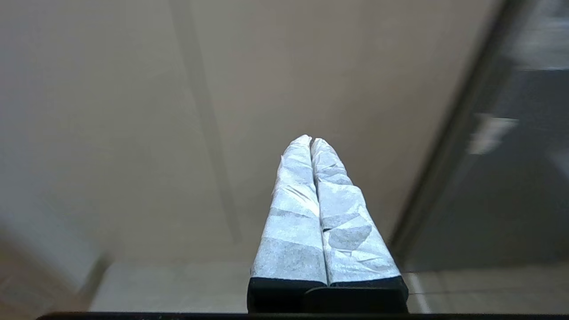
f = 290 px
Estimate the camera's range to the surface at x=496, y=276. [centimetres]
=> 99.4 centimetres.
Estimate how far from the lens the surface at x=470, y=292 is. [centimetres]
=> Roughly 96.5 centimetres.
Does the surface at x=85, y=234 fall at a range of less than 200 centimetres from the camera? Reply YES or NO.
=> YES.
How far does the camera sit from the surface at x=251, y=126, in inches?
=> I'd estimate 24.5 inches.
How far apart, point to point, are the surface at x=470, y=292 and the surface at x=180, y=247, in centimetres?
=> Around 98.4 centimetres.
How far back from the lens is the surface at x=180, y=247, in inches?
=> 38.3 inches from the camera.
